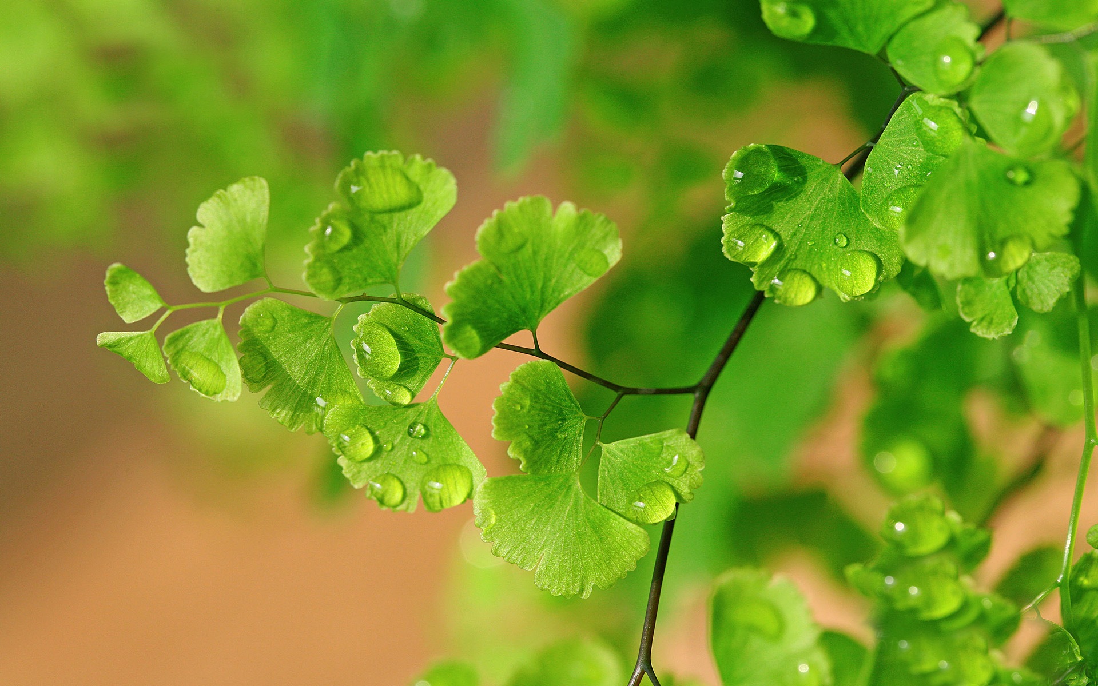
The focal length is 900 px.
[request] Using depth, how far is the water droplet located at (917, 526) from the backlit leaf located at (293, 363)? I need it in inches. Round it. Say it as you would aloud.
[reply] two inches
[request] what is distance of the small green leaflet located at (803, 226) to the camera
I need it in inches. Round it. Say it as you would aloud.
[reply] two inches
